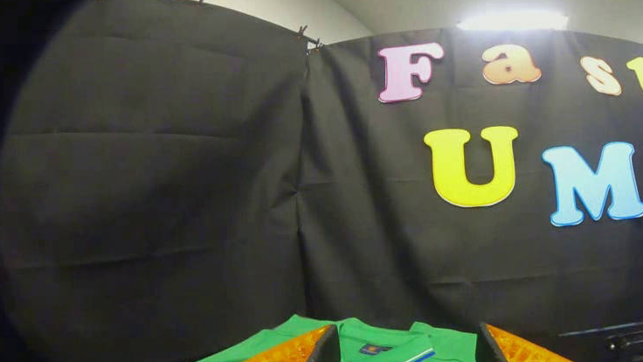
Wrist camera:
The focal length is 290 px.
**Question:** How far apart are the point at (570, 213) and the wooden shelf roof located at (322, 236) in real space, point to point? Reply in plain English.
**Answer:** I can't answer that: there isn't a wooden shelf roof in the photo.

**Question:** Check whether the camera can see a black cloth wall. Reply YES or NO.
**Answer:** YES

**Question:** Find the distance between the point at (517, 108) and the point at (592, 47). Reply in plain English.
**Answer:** That's roughly 60.3 cm.

